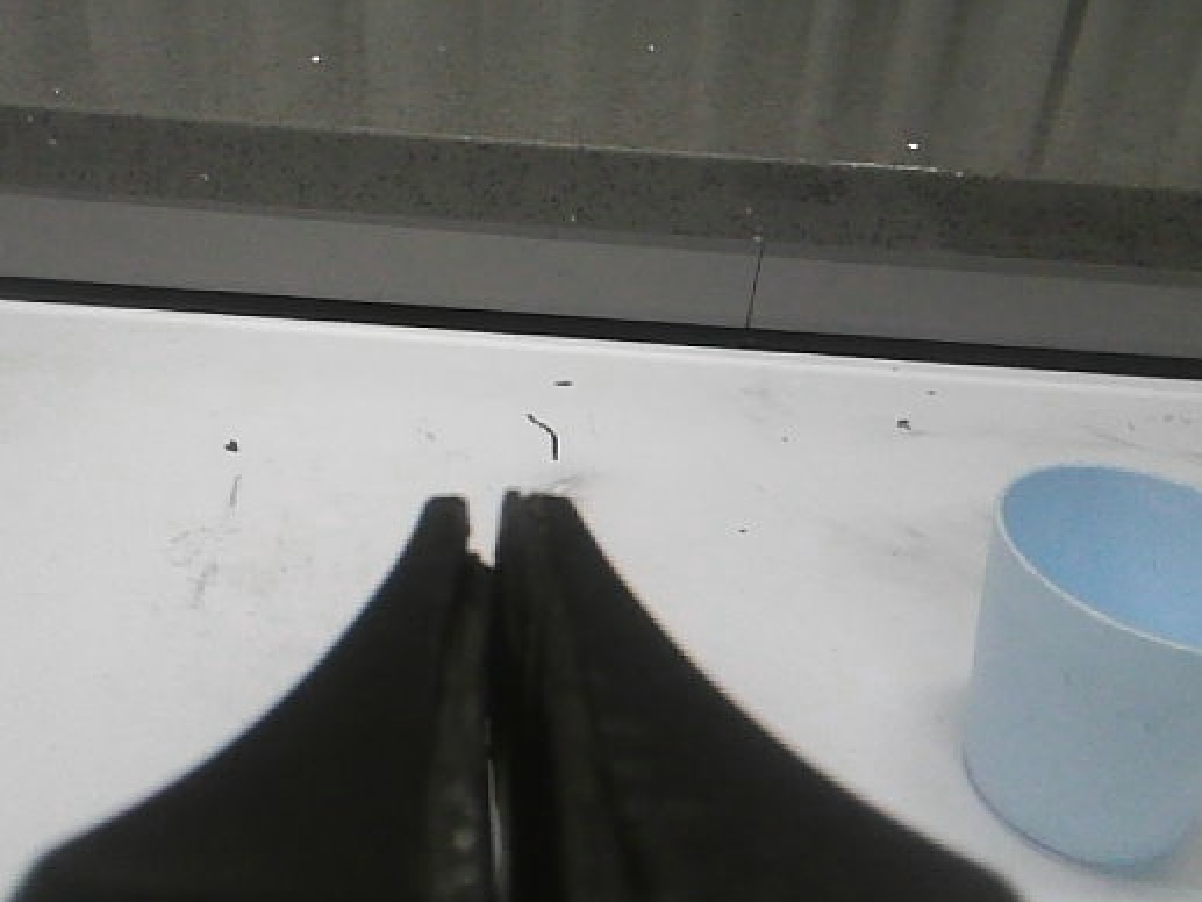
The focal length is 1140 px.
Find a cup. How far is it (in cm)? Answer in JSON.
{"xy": [1112, 661], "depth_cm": 26.7}
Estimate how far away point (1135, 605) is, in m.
0.314
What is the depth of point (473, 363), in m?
0.518
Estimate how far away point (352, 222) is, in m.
0.530
